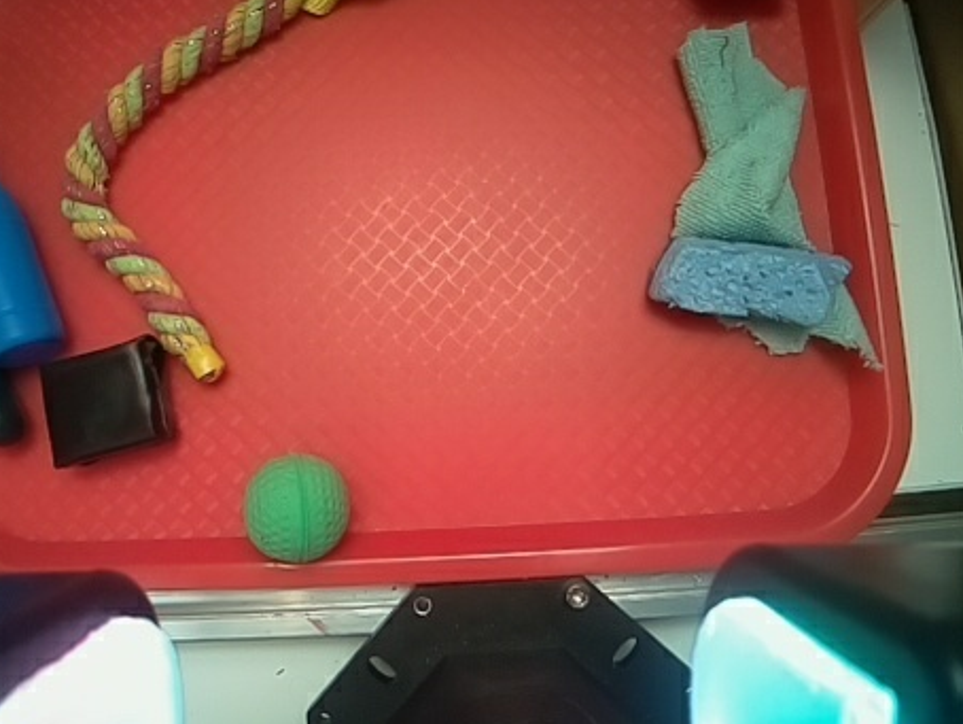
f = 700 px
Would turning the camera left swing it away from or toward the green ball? toward
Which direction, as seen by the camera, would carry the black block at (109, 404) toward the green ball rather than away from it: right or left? right
